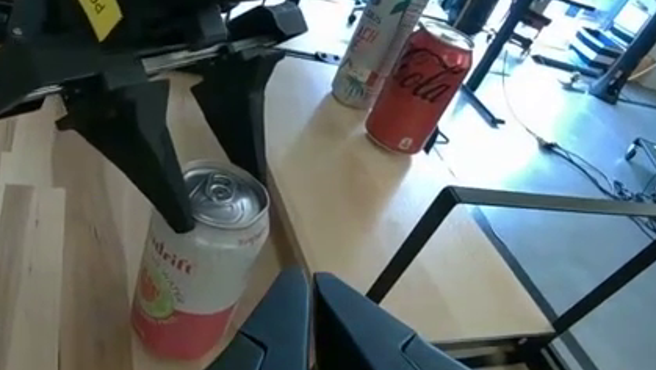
From where this photo was taken, how far away is point 158,2 in centimeters? Roughly is fine.

Approx. 22 centimeters.

Please tell me the depth of point 517,66 as seen from the camera. (Unit: centimeters) Roughly is fine.

Approx. 419 centimeters.

Quick one: point 144,345 or point 423,88, which is farther out from the camera?

Point 423,88.

Compute the depth of point 544,44 in camera coordinates. (Unit: centimeters) Roughly is fine.

Approx. 453 centimeters.

Seen from the camera, which is farther off, point 617,182 or point 25,366?

Point 617,182.

distance point 25,366 and point 158,2
(Unit: centimeters) Roughly is fine.

Approx. 22 centimeters.

